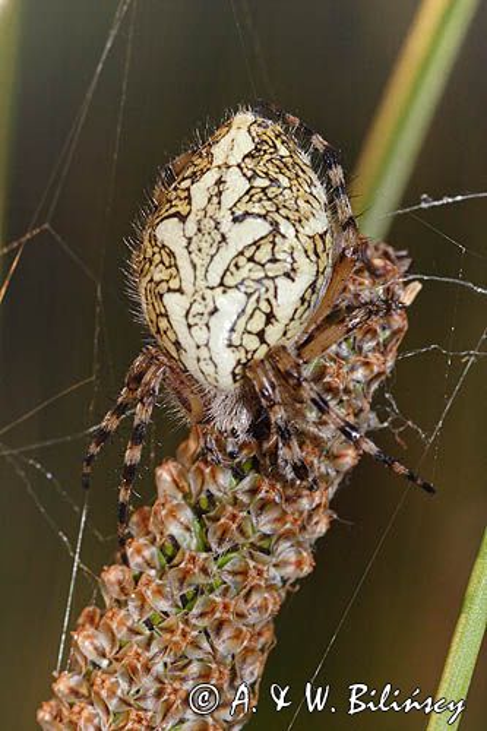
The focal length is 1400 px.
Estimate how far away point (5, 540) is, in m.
0.080
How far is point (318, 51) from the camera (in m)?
0.068
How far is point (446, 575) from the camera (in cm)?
6.4
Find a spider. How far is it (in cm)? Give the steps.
Position in the image: (246, 297)
Endpoints: (123, 543), (277, 108)
Apparent size = √((277 - 123)² + (543 - 108)²) = 461 px
Actual size ≈ 1.9 cm
Depth = focal length · actual size / apparent size = 1400 · 1.9 / 461 = 5.8 cm
